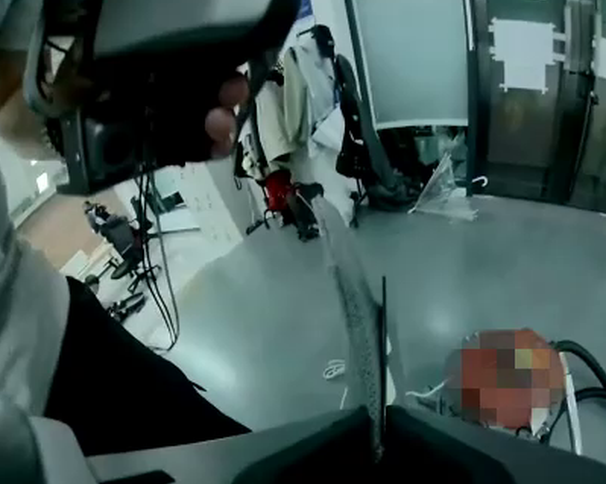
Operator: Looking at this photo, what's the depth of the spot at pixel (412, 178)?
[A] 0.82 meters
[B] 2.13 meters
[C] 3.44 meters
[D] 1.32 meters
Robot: B
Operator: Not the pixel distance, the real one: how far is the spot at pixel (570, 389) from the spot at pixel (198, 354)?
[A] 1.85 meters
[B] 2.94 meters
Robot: A
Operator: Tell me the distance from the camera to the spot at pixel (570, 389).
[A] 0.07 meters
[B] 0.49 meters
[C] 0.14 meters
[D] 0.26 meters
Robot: D
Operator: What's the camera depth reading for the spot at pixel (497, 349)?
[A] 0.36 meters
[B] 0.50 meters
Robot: A
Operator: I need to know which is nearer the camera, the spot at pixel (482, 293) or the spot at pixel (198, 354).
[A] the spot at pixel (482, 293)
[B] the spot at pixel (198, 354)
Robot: A
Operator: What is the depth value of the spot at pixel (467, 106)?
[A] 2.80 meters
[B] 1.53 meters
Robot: B
